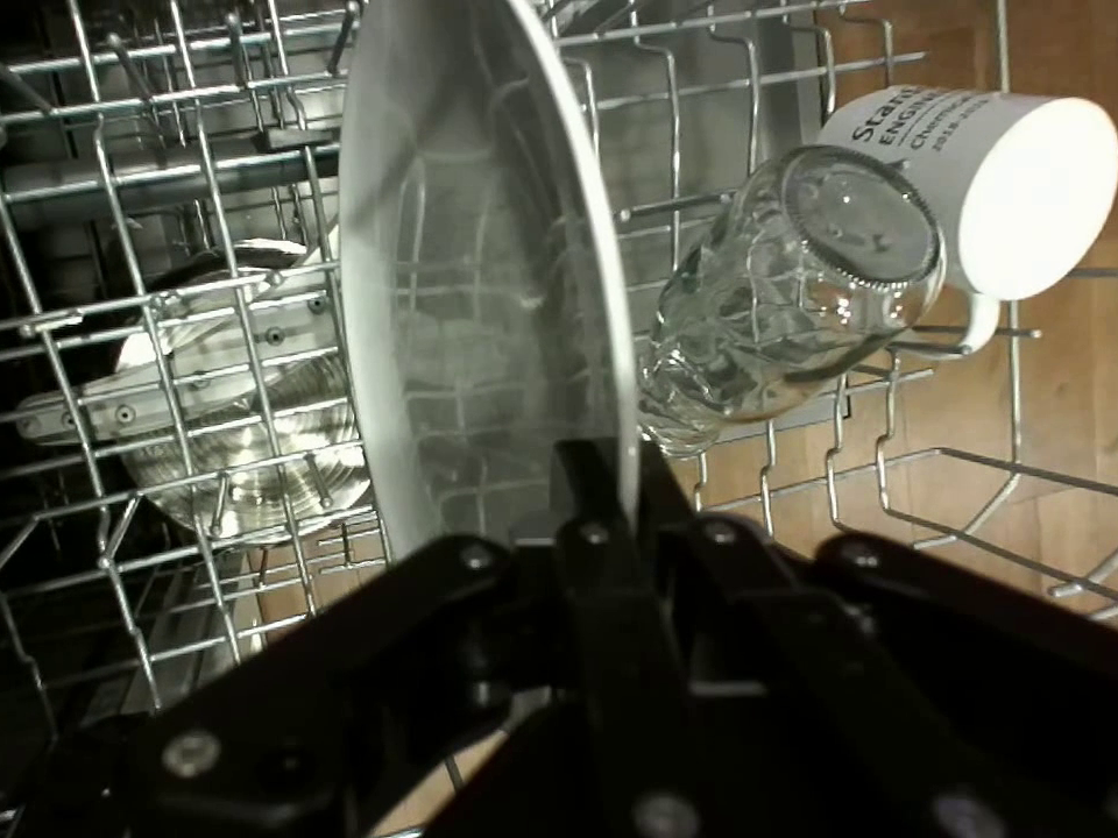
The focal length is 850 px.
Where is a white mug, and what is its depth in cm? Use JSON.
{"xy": [1005, 155], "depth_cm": 33.5}
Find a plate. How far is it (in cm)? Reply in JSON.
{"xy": [487, 318], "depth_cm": 22.0}
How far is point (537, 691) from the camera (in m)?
0.14
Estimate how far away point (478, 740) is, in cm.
12.3
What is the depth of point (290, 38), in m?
0.38
